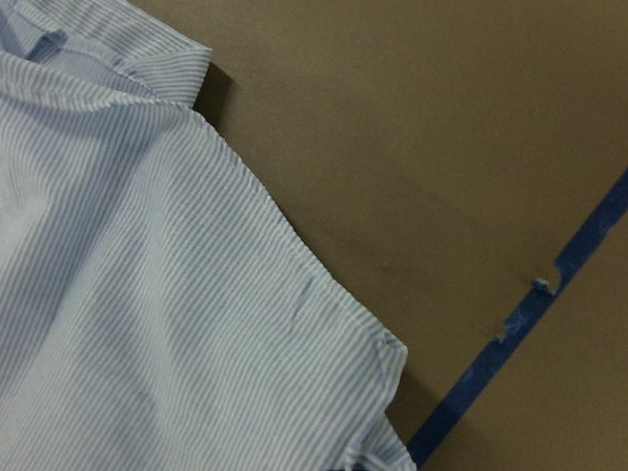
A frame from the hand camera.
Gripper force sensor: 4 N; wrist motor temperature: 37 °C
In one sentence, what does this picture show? It shows a striped cloth garment lying on a brown surface next to a diagonal line of blue tape.
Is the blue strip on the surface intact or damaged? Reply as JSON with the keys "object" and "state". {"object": "blue strip", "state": "damaged"}
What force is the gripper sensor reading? The gripper force sensor reads 4 N.
Given 8.9 cm, is point x=22, y=200 nearer the camera than that? No.
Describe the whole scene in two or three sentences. A piece of light blue and white striped fabric, which looks like a shirt, lies on a plain brownish surface and fills the left side of the view. A strip of dark blue tape runs diagonally across the surface on the right, and it is torn or worn in places.
How far off is the shirt located at x=127, y=302 from whoever took this picture? Round it. 21 cm.
Is it the case that point x=51, y=106 is closer to the camera than point x=198, y=279? No.
